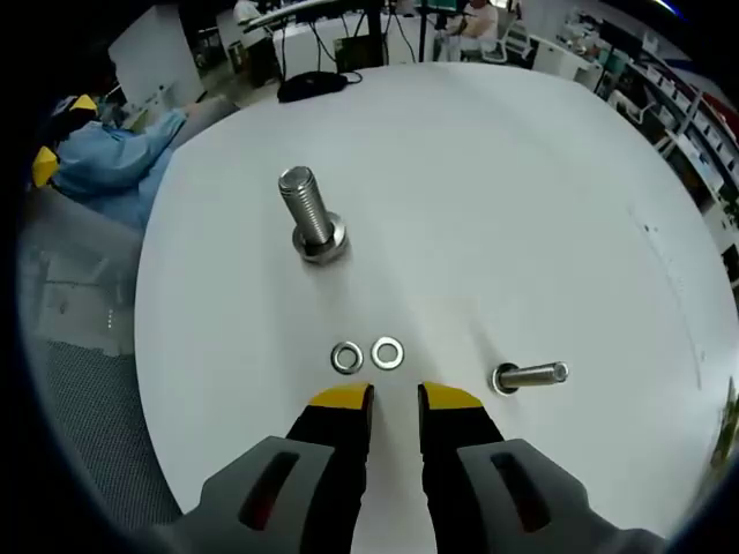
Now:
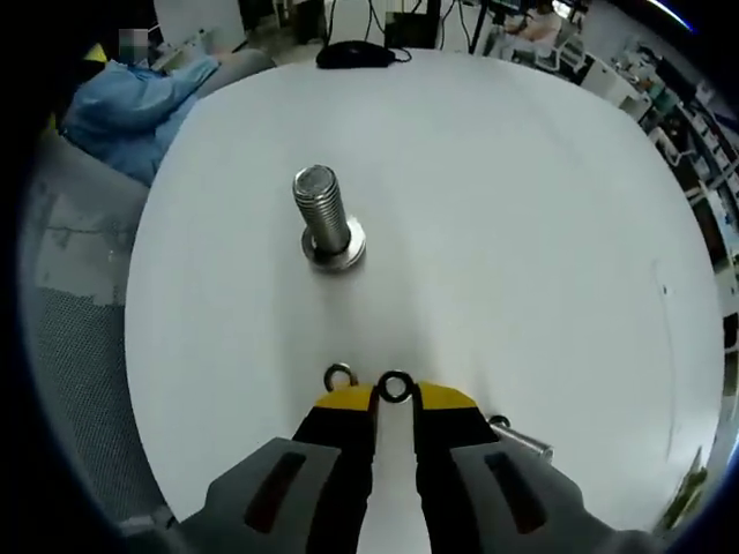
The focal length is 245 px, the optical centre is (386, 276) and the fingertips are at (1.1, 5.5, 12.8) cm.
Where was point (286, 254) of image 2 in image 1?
[280, 257]
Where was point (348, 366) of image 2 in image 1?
[352, 344]
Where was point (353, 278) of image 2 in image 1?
[342, 266]
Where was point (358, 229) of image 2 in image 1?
[339, 220]
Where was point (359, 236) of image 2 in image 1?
[341, 225]
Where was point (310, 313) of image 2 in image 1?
[306, 303]
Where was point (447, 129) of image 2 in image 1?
[405, 131]
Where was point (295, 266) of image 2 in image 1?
[287, 262]
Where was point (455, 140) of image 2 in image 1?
[413, 138]
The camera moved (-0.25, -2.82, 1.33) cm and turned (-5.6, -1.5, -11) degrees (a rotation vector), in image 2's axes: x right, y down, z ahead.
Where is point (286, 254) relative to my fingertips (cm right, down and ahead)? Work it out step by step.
In image 1: (280, 257)
Lens distortion: small
With the camera's turn undone = (280, 257) rotated by (5.6, 1.5, 11) degrees = (294, 214)
Parallax in y = 214 - 254 = -40 px
Pixels from centre = 214 - 276 = -62 px
Depth = (focal length · move down - pixels from centre · move ahead) / parallax = (245 · (-2.82) - (-62) · 1.33) / (-40) = (-690.9 - (-82.46)) / (-40) = -608.44 / (-40) = 15.2 cm
Right of the camera ≈ -6.6 cm
Down from the camera ≈ -1.4 cm
From the fingertips = (right, down, depth) - fingertips = (-6.6, -1.4, 15.2) - (1.1, 5.5, 12.8) = (-7.7, -6.9, 2.4) cm
Between the fingers? no
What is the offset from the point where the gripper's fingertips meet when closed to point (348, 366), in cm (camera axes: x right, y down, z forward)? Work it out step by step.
In image 1: (352, 344)
Lens distortion: small
With the camera's turn undone = (352, 344) rotated by (5.6, 1.5, 11) degrees = (349, 312)
Parallax in y = 312 - 366 = -54 px
Pixels from centre = 312 - 276 = 36 px
Depth = (focal length · move down - pixels from centre · move ahead) / parallax = (245 · (-2.82) - 36 · 1.33) / (-54) = (-690.9 - 47.88) / (-54) = -738.78 / (-54) = 13.7 cm
Right of the camera ≈ -2.3 cm
Down from the camera ≈ 5.4 cm
From the fingertips = (right, down, depth) - fingertips = (-2.3, 5.4, 13.7) - (1.1, 5.5, 12.8) = (-3.4, -0.1, 0.9) cm
Between the fingers? maybe
